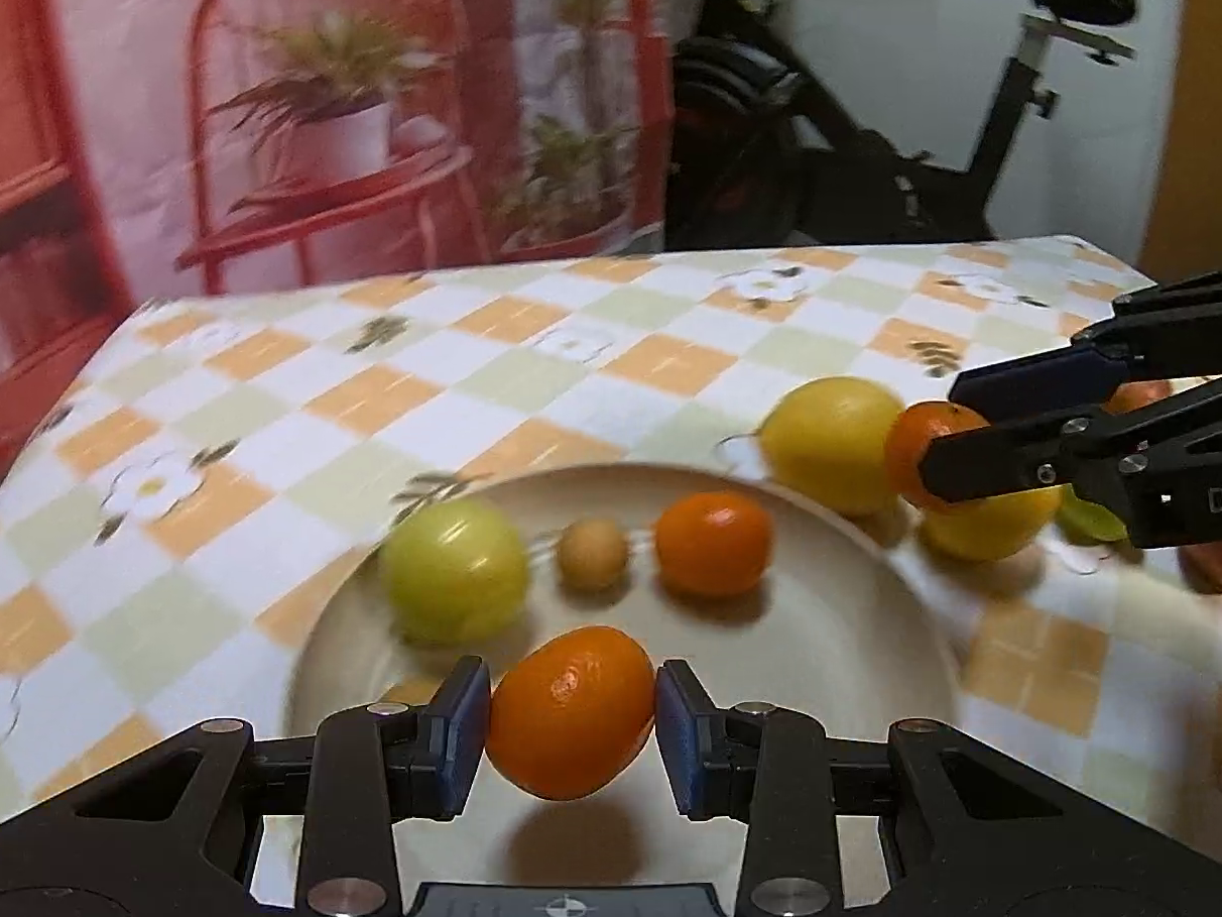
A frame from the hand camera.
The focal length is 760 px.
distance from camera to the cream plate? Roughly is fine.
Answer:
That's 238 millimetres.
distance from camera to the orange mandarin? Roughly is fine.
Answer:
That's 147 millimetres.
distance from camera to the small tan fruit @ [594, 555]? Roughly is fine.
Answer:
That's 253 millimetres.
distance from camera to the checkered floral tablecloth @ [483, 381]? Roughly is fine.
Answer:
That's 396 millimetres.
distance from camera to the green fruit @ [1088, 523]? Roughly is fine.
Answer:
That's 269 millimetres.
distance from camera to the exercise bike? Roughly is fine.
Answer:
That's 1101 millimetres.
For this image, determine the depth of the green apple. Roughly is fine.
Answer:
I'd estimate 225 millimetres.
